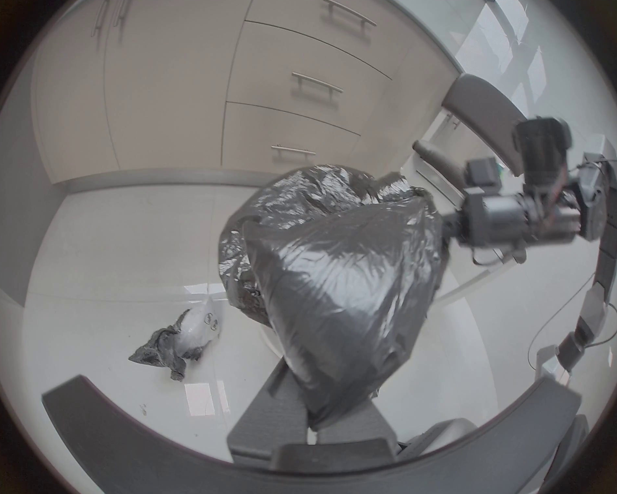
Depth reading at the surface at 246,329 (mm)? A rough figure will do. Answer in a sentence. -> From the viewpoint of this photo, the surface at 246,329 is 374 millimetres away.
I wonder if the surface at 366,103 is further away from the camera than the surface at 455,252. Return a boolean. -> false
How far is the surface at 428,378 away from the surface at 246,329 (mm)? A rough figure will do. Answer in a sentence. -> Going straight from the surface at 428,378 to the surface at 246,329 covers 661 millimetres.
